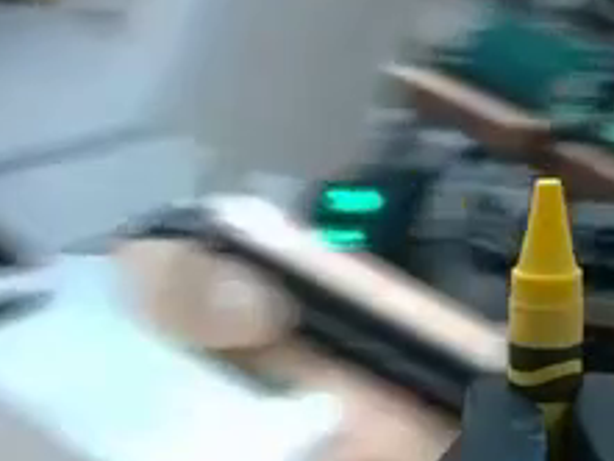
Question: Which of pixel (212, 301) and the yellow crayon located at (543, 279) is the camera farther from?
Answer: pixel (212, 301)

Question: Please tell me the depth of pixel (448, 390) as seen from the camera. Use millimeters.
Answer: 710

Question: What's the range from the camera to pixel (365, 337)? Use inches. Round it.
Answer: 29

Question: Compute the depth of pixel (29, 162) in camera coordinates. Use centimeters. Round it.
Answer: 291

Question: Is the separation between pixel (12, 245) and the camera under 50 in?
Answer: Yes.

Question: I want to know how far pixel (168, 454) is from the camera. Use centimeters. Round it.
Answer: 55

